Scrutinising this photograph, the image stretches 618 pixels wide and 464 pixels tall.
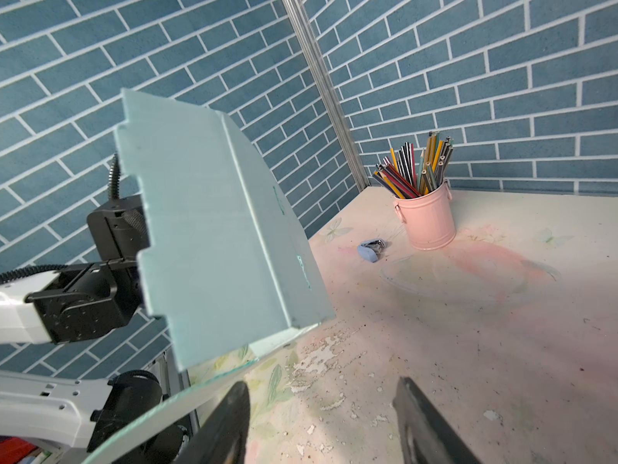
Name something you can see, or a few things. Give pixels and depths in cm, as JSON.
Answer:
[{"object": "small blue stapler", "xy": [372, 248], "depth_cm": 57.1}]

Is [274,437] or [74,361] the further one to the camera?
[74,361]

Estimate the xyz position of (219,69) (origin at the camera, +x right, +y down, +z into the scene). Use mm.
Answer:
(-217, -372, 666)

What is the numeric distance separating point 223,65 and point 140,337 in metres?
0.66

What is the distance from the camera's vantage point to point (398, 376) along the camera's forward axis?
354mm

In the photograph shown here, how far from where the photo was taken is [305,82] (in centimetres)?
79.0

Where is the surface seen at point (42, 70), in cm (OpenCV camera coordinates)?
(-49.2, -27.8, 51.7)

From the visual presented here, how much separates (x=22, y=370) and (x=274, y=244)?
2.532 feet

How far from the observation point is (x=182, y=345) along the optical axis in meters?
0.07

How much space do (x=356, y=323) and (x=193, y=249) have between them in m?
0.42

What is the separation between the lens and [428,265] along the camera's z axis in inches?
19.17

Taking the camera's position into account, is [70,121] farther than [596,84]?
Yes

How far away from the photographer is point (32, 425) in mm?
322

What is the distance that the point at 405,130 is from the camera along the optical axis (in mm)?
695

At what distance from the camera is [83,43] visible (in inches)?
21.24

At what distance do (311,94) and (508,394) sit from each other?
79.3 cm

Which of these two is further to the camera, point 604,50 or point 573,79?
point 573,79

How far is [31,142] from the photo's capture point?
0.52 m
